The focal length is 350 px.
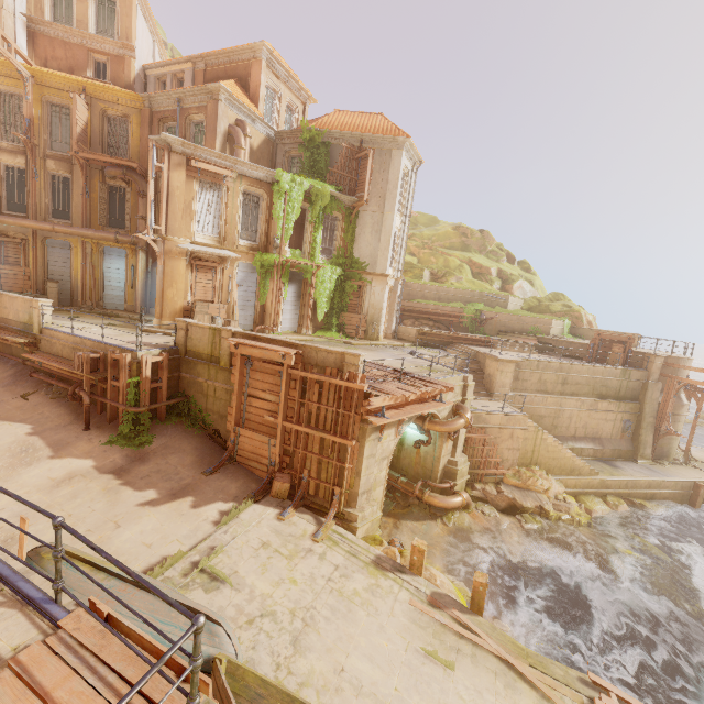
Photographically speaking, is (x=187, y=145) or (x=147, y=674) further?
(x=187, y=145)

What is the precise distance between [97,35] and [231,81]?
911cm

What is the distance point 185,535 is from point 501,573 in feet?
39.6

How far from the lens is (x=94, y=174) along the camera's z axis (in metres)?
21.4

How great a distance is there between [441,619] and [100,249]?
85.5 ft

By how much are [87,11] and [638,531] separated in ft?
145

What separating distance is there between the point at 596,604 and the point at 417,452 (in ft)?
28.0

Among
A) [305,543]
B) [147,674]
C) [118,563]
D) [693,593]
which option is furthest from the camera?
[693,593]

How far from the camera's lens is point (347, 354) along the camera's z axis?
37.1 ft

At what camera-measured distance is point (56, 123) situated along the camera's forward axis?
20734 millimetres

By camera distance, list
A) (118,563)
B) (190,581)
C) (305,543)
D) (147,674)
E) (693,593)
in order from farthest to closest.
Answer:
(693,593), (305,543), (190,581), (118,563), (147,674)

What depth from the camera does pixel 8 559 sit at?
4137mm

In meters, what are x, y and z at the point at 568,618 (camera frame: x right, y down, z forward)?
(7.75, 9.56, 12.62)

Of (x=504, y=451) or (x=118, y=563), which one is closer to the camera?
(x=118, y=563)

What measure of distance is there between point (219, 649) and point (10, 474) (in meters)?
8.87

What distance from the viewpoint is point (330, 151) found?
2275cm

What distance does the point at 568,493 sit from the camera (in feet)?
63.6

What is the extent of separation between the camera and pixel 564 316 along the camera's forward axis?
30.9m

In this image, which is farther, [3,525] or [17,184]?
[17,184]

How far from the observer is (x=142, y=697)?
2.94m

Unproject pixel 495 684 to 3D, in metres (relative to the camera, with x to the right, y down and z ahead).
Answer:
(3.28, 7.61, 8.05)

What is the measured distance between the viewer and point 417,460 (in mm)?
16906

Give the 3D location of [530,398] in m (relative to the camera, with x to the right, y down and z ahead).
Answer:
(10.75, 2.81, 21.17)
